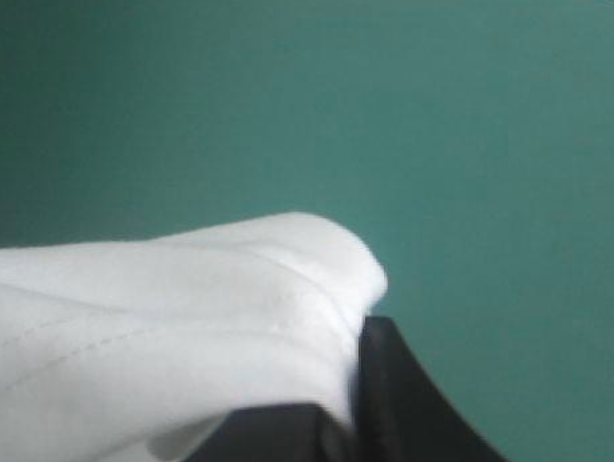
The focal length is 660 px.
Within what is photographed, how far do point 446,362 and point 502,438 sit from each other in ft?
0.120

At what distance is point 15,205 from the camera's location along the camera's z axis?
0.262 m

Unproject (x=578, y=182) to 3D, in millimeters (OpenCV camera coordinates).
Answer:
(132, -23, 316)

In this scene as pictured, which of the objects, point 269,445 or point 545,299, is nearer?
point 269,445

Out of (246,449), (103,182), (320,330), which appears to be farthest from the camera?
(103,182)

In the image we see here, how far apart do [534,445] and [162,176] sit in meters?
0.188

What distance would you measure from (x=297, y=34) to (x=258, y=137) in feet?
0.192

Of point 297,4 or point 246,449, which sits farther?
point 297,4

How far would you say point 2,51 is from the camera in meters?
0.279

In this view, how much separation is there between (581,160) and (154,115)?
204mm

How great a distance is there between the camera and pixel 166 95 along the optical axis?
0.288 m

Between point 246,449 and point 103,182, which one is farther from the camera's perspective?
point 103,182

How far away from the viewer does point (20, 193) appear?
10.37 inches

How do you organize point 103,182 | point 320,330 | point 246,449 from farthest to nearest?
point 103,182
point 320,330
point 246,449

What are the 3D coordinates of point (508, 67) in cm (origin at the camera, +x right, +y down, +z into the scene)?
(10.3, -8.3, 32.9)

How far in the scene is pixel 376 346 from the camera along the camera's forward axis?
105 millimetres

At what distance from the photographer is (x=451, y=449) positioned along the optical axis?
0.079 metres

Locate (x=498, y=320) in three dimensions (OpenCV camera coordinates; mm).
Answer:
(83, 39, 287)

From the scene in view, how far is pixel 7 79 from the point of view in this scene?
0.904 ft

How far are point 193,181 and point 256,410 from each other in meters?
0.200

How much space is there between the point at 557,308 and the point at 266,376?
22.9 centimetres

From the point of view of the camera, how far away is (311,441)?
8.2 cm

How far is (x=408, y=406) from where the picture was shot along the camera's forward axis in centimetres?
8.8
